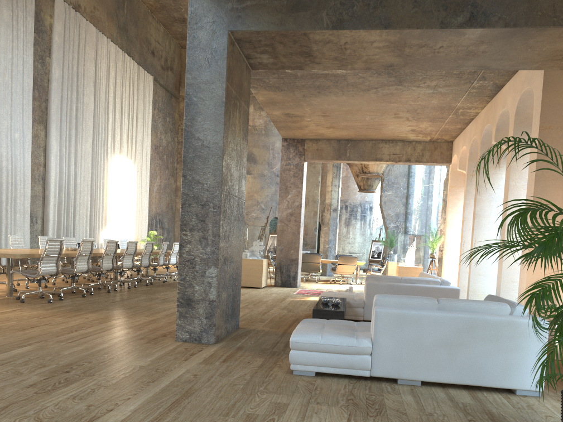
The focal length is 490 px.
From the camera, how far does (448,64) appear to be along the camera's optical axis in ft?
19.3

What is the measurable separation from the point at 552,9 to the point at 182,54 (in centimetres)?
2556

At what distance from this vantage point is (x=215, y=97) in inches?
209

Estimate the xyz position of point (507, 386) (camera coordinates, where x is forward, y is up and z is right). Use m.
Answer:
(3.76, -1.39, 1.80)

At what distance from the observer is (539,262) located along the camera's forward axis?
249 inches

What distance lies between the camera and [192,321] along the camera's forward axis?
203 inches

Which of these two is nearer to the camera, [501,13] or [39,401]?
[39,401]

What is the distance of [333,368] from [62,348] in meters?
2.61

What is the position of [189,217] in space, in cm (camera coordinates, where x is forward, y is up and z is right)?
(525, -8, -97)

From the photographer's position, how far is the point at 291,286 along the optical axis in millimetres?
12713

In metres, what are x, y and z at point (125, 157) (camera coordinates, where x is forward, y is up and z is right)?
(21.30, 2.23, -6.63)

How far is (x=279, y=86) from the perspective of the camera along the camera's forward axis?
8.92m

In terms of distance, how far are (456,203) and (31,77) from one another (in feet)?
42.0

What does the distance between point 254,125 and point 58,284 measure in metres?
18.0

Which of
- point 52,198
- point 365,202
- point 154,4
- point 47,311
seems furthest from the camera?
point 365,202

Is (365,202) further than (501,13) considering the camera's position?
Yes

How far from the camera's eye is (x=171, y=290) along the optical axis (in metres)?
10.4

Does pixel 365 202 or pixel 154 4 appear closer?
pixel 154 4

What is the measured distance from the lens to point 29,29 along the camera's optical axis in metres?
15.3

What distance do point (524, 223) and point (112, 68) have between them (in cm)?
1980

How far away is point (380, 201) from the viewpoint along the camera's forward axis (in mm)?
19210

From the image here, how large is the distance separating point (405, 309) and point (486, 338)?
67 cm

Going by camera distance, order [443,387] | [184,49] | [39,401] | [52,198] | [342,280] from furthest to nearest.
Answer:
[184,49] > [52,198] > [342,280] > [443,387] > [39,401]
